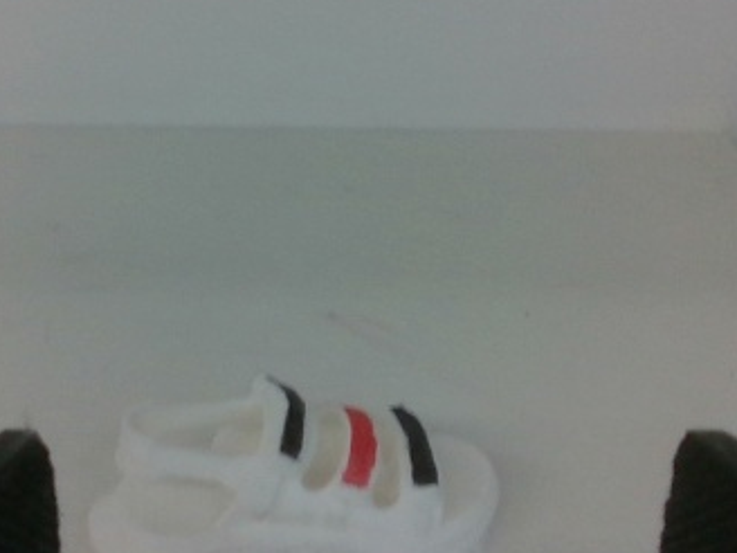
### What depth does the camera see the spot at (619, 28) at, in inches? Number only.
24.5

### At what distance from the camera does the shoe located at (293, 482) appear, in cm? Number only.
31.8

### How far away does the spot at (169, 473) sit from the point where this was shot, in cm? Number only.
34.9

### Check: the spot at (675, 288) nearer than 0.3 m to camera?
no

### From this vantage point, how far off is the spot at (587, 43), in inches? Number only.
24.7

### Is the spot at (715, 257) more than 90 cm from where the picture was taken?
no

